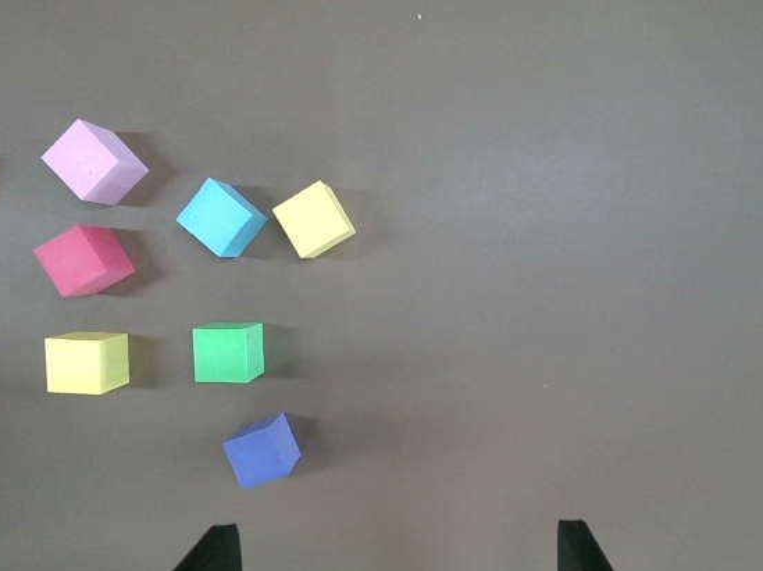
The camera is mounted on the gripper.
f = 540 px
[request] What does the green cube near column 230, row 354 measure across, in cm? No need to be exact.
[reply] 8 centimetres
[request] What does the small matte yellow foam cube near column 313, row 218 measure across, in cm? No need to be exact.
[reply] 7 centimetres
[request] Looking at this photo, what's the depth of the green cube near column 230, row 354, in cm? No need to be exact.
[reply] 60 centimetres
